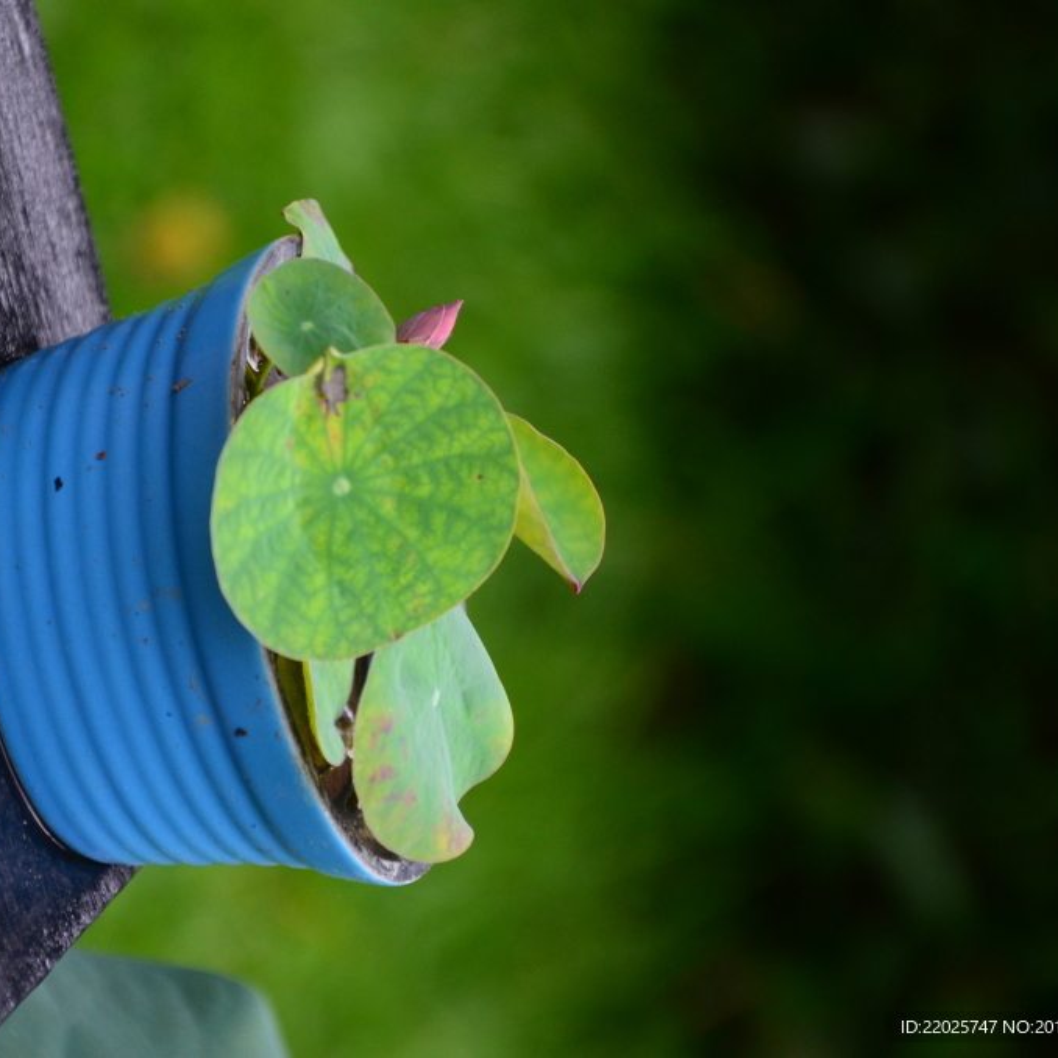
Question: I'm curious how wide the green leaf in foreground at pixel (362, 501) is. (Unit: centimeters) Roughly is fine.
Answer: approx. 5 centimeters

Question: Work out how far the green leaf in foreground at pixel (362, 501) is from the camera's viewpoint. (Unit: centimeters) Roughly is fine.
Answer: approx. 28 centimeters

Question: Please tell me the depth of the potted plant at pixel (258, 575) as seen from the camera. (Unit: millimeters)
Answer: approx. 271 millimeters

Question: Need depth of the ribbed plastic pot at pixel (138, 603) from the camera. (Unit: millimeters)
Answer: approx. 290 millimeters

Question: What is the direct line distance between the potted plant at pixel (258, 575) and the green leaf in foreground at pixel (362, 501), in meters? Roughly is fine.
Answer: approx. 0.02 meters

